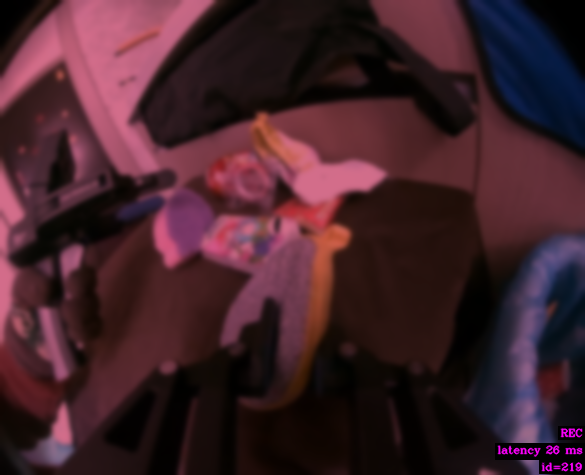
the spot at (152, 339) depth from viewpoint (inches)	7.2
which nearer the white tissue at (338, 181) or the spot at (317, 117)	white tissue at (338, 181)
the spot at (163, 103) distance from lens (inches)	14.3
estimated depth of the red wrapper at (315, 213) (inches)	8.1
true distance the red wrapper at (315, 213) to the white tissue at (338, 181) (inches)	1.5
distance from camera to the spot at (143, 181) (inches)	6.0
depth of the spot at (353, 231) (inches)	7.6
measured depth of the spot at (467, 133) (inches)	5.3
